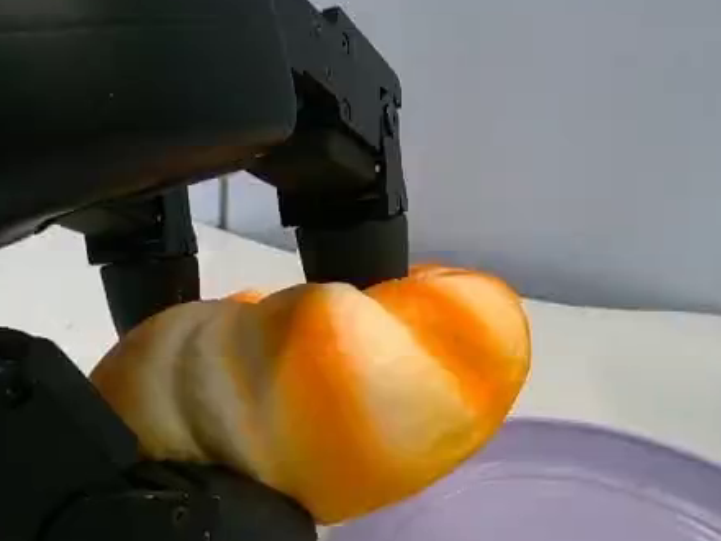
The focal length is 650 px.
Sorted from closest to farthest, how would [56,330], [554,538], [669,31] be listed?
[554,538] → [56,330] → [669,31]

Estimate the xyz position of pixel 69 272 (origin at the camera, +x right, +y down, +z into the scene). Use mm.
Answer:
(-187, 1, 401)

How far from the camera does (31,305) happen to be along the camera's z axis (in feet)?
1.17

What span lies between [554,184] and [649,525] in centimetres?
24.7

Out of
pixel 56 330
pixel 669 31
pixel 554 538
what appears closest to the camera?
pixel 554 538

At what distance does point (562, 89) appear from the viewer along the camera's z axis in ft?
1.37

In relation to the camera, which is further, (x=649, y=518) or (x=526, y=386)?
(x=526, y=386)

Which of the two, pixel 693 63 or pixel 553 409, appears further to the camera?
pixel 693 63

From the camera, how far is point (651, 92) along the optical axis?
16.15 inches

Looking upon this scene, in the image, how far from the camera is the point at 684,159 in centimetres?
42.6

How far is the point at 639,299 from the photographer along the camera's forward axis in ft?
1.56

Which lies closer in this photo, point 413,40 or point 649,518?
point 649,518

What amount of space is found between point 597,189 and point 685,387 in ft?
0.46

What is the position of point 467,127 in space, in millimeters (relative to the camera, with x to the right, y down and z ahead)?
(70, -94, 439)

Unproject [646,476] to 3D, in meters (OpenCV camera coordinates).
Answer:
(0.118, 0.086, 0.272)

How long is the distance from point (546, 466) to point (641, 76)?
10.06 inches

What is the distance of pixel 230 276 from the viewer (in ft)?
1.39

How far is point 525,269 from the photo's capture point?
1.570ft

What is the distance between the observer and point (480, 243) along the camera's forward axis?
476mm

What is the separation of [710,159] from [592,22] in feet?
0.38

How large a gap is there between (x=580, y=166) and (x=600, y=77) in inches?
2.22

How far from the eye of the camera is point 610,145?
42.9 centimetres
